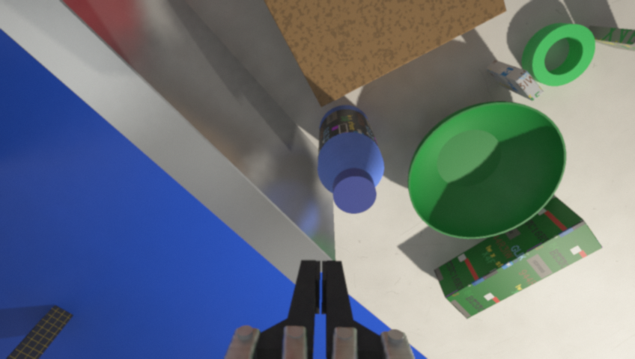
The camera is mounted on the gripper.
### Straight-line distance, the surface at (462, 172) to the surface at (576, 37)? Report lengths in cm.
15.4 cm

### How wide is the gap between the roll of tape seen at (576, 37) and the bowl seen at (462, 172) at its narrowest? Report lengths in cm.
2.7 cm

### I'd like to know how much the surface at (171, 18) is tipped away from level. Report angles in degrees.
90°

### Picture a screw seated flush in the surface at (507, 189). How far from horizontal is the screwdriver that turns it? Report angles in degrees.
54°

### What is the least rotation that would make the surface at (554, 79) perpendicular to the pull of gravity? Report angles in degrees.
0°

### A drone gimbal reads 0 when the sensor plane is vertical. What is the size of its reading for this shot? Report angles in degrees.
62°

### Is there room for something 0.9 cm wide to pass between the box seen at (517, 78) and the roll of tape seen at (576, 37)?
yes

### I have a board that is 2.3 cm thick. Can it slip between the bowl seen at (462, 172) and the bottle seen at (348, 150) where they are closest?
yes

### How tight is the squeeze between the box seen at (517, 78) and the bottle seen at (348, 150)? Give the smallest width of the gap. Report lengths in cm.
11.9 cm

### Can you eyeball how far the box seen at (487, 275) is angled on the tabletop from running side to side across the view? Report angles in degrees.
43°

